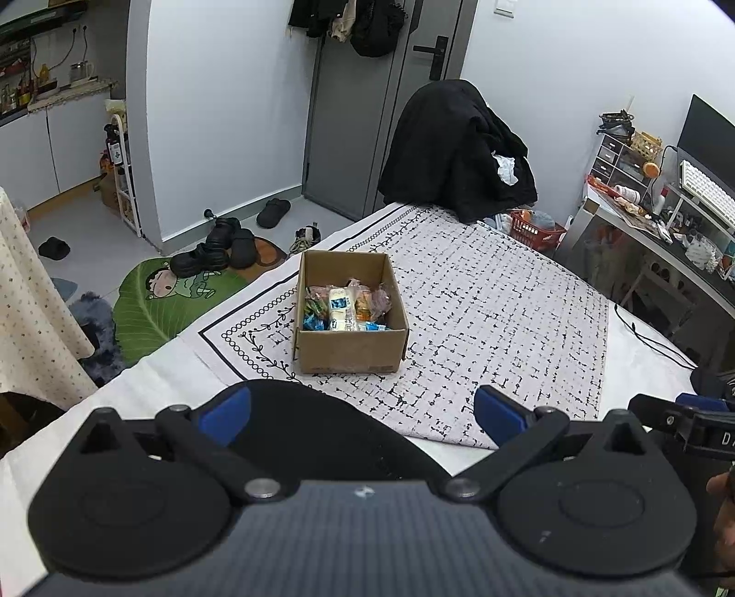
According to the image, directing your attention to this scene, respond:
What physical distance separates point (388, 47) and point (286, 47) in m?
0.47

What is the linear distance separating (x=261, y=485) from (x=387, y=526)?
2.7 cm

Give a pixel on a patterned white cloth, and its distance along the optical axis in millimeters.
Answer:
(483,312), 635 millimeters

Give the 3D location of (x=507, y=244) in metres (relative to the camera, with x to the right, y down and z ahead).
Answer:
(0.387, -0.165, 0.848)

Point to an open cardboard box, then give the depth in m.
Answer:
(351, 353), 0.465 m

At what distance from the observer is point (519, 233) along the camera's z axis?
0.90 metres

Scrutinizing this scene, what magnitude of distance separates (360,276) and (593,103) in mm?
1058

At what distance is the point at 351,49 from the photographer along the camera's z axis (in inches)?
49.70

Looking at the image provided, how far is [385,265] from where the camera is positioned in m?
0.59

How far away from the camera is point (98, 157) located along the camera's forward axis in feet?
5.21

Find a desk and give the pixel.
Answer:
(692, 269)

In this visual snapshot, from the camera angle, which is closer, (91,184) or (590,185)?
(590,185)

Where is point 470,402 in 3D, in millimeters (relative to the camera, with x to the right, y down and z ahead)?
(158, 142, 472)

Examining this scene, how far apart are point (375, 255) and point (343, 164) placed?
122.4 centimetres

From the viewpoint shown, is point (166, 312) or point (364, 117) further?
point (364, 117)

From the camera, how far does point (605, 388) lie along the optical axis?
524 mm

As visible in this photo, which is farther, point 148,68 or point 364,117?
point 364,117

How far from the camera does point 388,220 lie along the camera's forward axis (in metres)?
0.85

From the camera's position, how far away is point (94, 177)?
5.381 feet

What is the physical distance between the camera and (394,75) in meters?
1.23
